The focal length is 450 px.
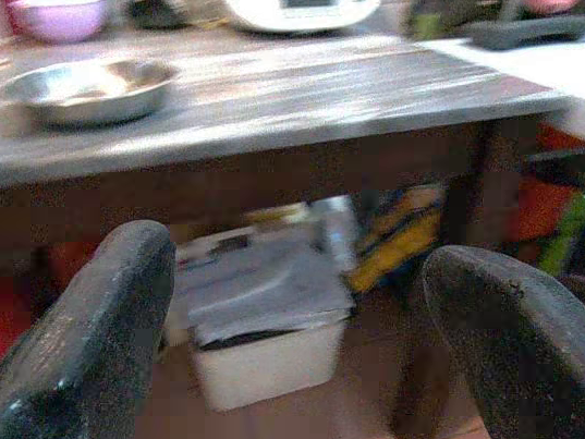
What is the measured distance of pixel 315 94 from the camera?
47.7 centimetres

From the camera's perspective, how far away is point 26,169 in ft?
1.113

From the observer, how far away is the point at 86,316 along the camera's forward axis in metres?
0.064

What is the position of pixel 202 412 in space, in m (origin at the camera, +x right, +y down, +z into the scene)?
(-0.199, 0.424, 0.961)

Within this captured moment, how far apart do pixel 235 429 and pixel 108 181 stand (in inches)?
28.95

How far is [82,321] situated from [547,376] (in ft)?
0.226

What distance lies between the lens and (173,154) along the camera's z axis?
368mm

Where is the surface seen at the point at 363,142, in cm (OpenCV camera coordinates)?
(6.9, -7.6, 43.8)

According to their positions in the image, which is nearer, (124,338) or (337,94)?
(124,338)

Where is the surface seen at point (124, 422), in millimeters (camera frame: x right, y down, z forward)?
(-28, 34, 72)

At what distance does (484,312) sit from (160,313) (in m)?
0.064

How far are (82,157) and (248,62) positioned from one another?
1.068ft

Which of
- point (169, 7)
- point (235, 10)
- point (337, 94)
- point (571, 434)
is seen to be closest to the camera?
point (571, 434)

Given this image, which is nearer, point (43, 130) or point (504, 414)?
point (504, 414)

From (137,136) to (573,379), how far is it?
373mm

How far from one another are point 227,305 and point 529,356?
0.816 m

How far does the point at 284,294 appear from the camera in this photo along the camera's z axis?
0.892 m

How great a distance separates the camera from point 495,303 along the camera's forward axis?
8.0 cm

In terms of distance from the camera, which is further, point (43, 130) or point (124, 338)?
point (43, 130)

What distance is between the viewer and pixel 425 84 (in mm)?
506

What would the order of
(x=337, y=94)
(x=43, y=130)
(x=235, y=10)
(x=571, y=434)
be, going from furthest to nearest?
(x=235, y=10) > (x=337, y=94) > (x=43, y=130) > (x=571, y=434)

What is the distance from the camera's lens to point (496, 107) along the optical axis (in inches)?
17.86

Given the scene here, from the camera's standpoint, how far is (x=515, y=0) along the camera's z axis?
79.8cm
